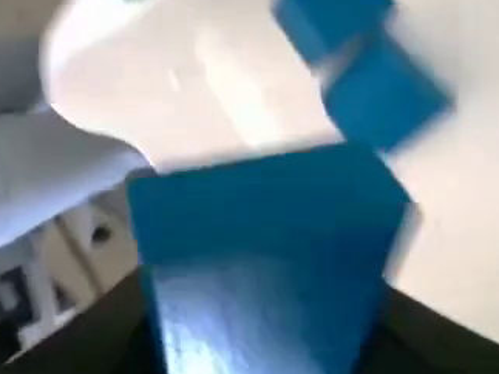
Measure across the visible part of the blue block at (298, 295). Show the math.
Actual span ≈ 3.0 cm
Edges: (152, 322), (383, 280)
Span in the image = sqrt((383 - 152)^2 + (322 - 280)^2) = 235 px
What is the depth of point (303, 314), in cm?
6.6
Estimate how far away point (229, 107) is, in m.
0.233
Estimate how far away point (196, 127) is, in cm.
22.2
